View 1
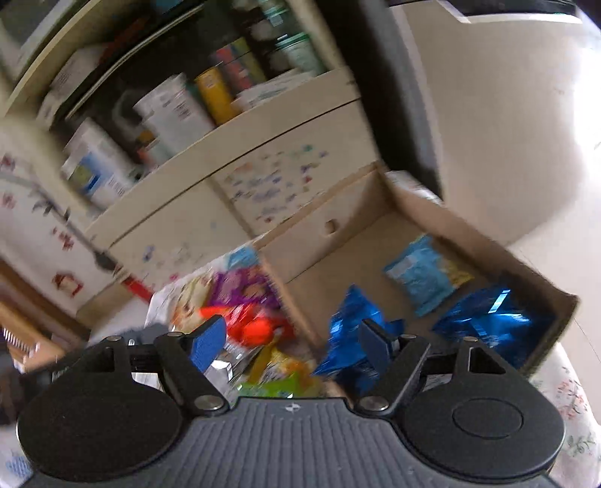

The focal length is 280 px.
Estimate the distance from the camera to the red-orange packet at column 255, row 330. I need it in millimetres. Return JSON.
{"estimate_mm": 278}
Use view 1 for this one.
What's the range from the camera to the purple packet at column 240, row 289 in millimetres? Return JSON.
{"estimate_mm": 391}
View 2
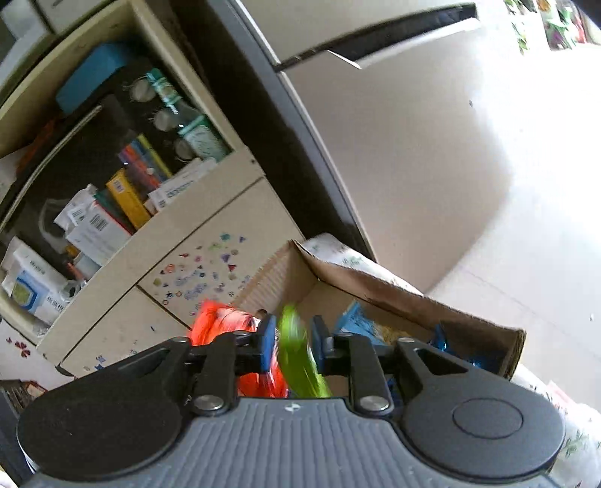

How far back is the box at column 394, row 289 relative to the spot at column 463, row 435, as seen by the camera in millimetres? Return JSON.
{"estimate_mm": 218}
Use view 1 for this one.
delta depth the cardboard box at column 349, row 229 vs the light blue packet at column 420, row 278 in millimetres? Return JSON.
{"estimate_mm": 102}
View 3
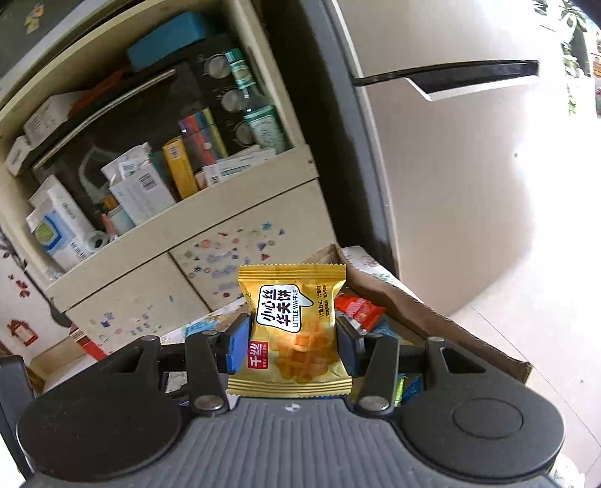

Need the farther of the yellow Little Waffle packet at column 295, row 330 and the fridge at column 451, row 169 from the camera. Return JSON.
{"estimate": "fridge"}
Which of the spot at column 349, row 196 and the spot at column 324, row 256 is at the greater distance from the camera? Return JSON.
{"estimate": "spot at column 349, row 196"}
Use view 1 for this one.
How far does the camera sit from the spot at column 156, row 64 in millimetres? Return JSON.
{"estimate_mm": 362}
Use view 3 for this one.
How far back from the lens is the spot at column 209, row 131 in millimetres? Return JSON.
{"estimate_mm": 426}
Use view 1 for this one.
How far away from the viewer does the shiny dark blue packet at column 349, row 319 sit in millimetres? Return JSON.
{"estimate_mm": 226}
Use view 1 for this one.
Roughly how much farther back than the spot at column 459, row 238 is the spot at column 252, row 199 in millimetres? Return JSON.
{"estimate_mm": 201}
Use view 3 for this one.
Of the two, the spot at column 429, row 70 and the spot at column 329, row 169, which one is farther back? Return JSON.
{"estimate": "spot at column 329, row 169"}
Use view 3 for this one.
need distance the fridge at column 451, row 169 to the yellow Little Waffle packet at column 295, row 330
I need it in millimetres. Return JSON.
{"estimate_mm": 404}
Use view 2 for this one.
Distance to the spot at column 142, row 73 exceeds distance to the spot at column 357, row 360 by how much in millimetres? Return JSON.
{"estimate_mm": 261}
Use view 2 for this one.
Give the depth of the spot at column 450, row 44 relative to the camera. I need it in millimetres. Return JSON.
{"estimate_mm": 342}
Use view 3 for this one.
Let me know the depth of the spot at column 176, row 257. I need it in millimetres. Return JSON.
{"estimate_mm": 431}
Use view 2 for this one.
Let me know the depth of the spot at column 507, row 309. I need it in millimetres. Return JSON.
{"estimate_mm": 474}
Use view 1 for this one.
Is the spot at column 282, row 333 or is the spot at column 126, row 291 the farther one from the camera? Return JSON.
{"estimate": "spot at column 126, row 291"}
